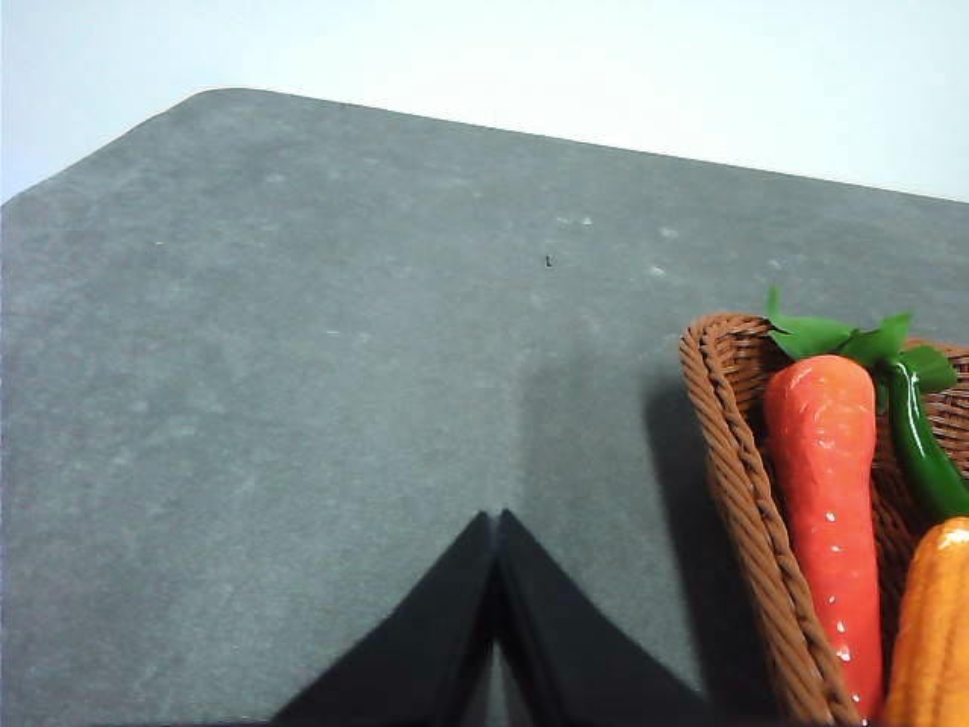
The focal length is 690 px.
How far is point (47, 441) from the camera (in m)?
0.284
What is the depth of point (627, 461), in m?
0.324
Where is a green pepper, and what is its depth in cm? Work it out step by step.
Location: (940, 488)
Opposite edges: (895, 450), (933, 433)
Size in the image = sqrt((933 - 895)^2 + (450 - 433)^2) = 42 px
Real size: about 1.7 cm
Distance = focal length * real size / size in the image = 690 * 1.7 / 42 = 27.9 cm
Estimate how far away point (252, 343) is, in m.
0.358
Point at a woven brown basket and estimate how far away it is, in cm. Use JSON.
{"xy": [729, 355], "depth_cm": 30.3}
